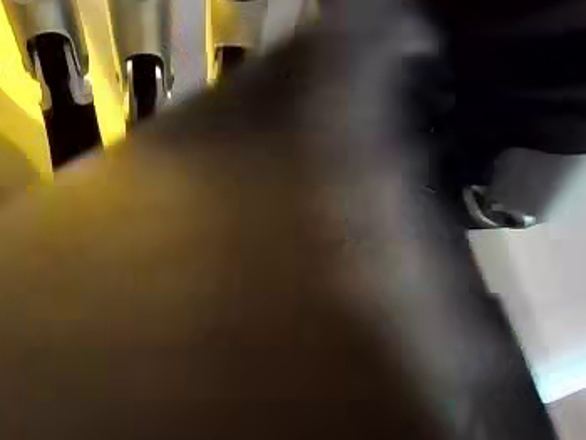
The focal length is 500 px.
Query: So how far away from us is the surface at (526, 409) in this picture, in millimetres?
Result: Roughly 55 mm.
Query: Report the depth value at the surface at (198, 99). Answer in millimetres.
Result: The camera is 61 mm from the surface at (198, 99).
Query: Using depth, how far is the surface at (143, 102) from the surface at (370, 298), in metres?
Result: roughly 0.103 m
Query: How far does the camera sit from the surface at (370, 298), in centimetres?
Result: 5.3 cm from the camera.
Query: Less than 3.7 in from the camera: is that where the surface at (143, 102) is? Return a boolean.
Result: False
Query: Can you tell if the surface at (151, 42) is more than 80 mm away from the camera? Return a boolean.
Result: True
